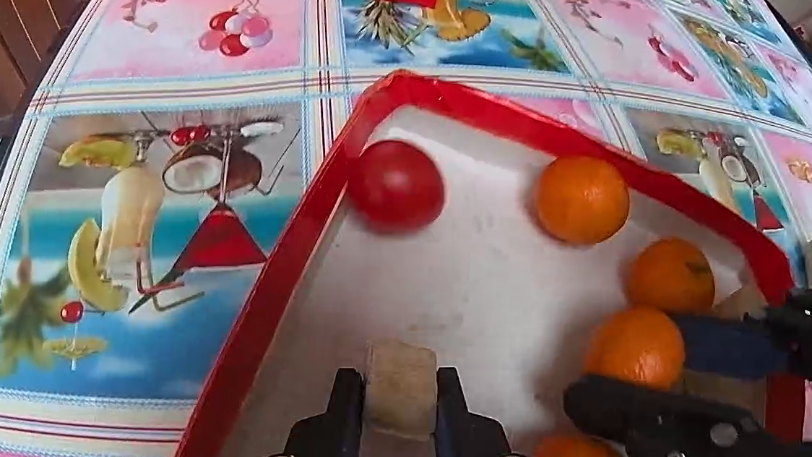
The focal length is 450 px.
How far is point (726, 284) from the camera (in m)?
0.167
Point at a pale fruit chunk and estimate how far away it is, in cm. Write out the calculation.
Location: (402, 371)
Edge pixels: (398, 435), (404, 343)
Span in pixels = √((404 - 398)² + (435 - 343)²) = 92 px
True span ≈ 2.4 cm
Distance = focal length · true span / span in pixels = 450 · 2.4 / 92 = 11.7 cm
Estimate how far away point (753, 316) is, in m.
0.109
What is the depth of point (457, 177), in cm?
17.1
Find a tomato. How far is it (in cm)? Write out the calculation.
Location: (394, 181)
Edge pixels: (348, 186), (443, 186)
Span in pixels = 443 - 348 = 95 px
True span ≈ 3.1 cm
Distance = focal length · true span / span in pixels = 450 · 3.1 / 95 = 14.7 cm
